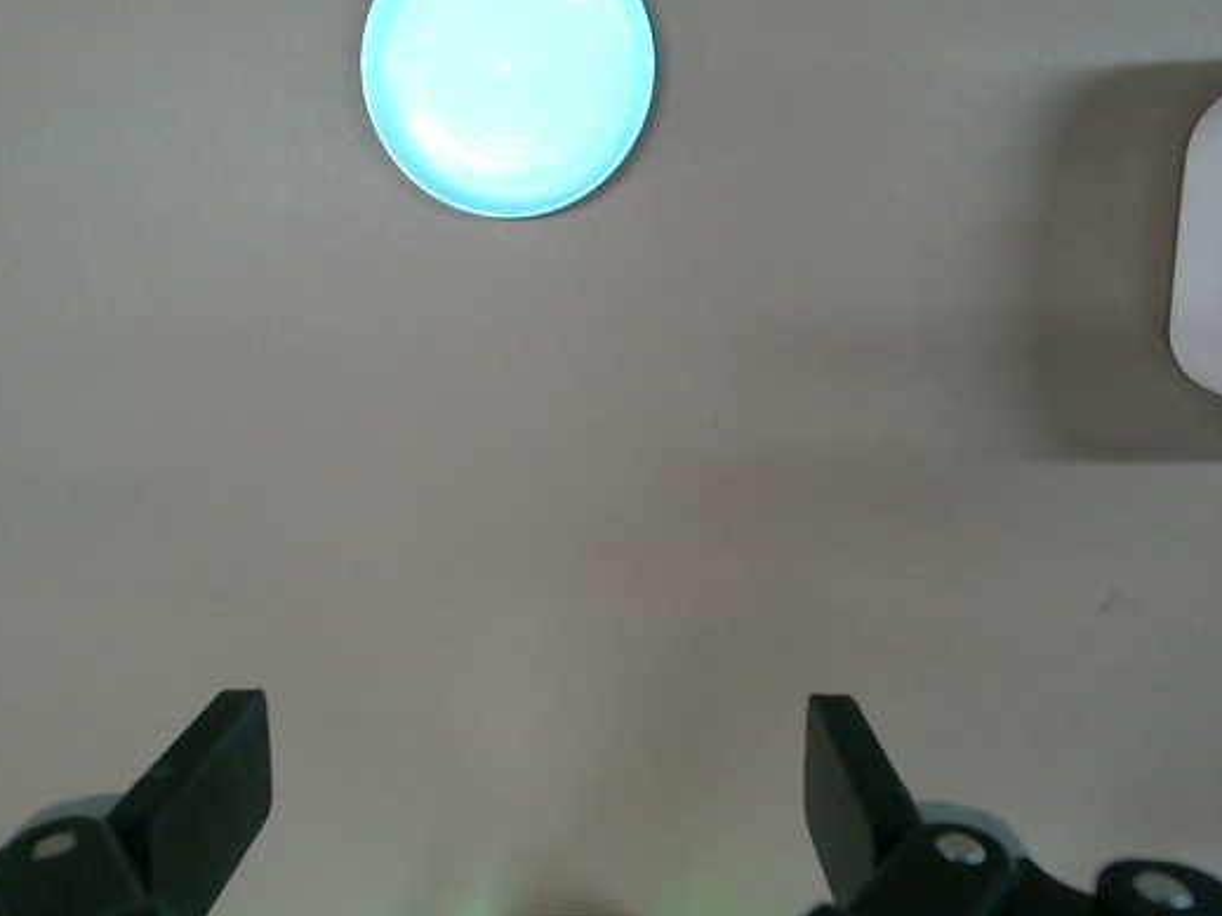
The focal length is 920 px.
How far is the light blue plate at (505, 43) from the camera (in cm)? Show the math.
Actual size ≈ 18.5 cm
Opposite edges: (361, 64), (653, 64)
Size in pixels = 653 - 361 = 292 px
Depth = focal length × actual size / size in pixels = 920 × 18.5 / 292 = 58.3 cm
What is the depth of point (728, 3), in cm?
57.6
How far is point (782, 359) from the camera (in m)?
0.618
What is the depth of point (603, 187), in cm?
60.1
